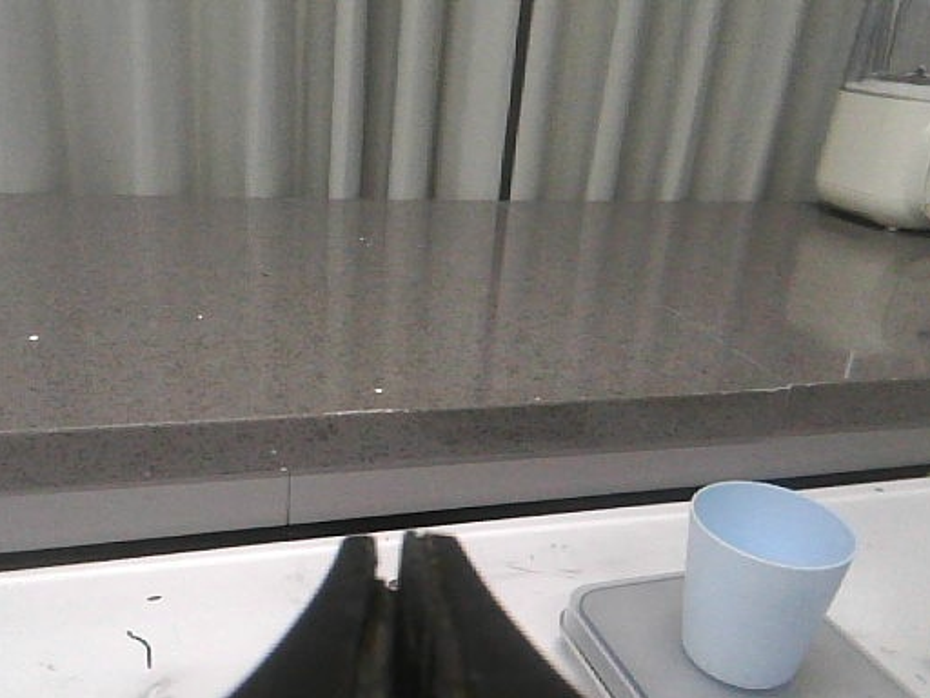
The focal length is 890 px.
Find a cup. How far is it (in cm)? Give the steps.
Position in the image: (785, 537)
Endpoints: (703, 669), (791, 492)
Span in pixels = √((791 − 703)² + (669 − 492)²) = 198 px
Actual span ≈ 10.1 cm
Distance = focal length × actual span / span in pixels = 890 × 10.1 / 198 = 45.4 cm
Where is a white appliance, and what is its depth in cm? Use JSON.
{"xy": [901, 164], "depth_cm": 112.7}
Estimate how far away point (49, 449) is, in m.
0.536
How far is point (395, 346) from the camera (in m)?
0.694
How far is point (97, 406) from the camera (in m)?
0.563
